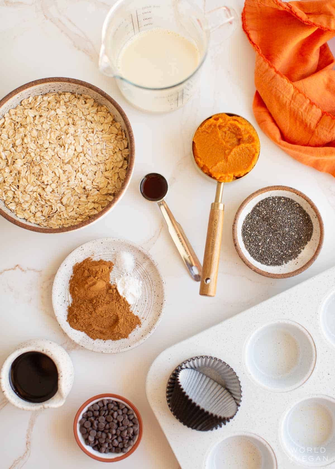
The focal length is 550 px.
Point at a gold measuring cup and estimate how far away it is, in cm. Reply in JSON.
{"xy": [214, 229], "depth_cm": 54.1}
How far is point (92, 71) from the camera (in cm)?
58.3
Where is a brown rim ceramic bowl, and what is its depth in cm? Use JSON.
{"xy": [304, 254], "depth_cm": 58.0}
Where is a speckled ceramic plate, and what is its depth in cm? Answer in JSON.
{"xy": [141, 306], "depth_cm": 57.7}
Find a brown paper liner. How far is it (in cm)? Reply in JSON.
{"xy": [191, 406], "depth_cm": 52.1}
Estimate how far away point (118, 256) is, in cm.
57.5
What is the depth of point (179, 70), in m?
0.536
